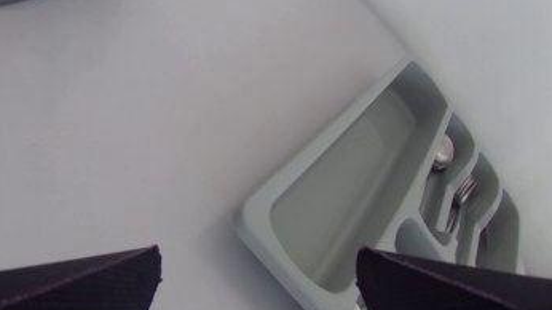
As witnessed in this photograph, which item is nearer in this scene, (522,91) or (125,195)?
(125,195)

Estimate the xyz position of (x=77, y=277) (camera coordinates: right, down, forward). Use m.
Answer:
(-0.038, 0.023, 0.059)

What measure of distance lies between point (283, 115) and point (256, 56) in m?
0.067

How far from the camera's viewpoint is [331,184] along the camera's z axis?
0.300 meters

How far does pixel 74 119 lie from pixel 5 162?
0.171ft

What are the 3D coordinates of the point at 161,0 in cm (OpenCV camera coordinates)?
(-10.2, -14.0, 29.6)

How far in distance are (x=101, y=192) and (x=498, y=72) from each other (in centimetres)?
64.7

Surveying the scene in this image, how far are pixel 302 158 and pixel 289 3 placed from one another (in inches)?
10.81

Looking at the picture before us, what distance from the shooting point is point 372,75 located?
18.20 inches

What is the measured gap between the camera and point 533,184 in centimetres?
59.7

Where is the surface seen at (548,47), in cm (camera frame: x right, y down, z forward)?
(47.8, -19.0, 48.5)

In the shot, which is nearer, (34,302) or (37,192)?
(34,302)

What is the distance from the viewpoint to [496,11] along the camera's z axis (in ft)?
1.683

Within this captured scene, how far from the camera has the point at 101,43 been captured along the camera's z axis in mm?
234

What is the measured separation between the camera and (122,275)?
0.078m

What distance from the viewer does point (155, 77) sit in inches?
9.81

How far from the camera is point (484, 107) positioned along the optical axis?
1.972ft

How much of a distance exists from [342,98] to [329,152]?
9.1cm

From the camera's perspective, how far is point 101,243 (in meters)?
0.172

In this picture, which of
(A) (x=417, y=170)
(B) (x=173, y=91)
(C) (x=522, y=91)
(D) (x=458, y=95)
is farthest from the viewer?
(D) (x=458, y=95)

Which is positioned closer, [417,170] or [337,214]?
[337,214]

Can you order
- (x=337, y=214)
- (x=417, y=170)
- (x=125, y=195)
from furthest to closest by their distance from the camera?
(x=417, y=170), (x=337, y=214), (x=125, y=195)

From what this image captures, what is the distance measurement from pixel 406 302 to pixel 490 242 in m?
0.445
